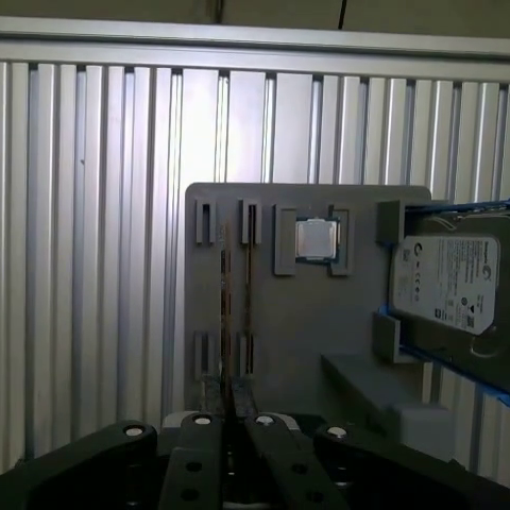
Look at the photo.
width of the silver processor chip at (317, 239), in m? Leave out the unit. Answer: 0.03
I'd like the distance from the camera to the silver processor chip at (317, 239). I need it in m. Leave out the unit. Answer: 0.34
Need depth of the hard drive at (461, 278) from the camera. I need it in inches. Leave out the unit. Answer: 10
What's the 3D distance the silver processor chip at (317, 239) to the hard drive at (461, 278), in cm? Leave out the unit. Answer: 11
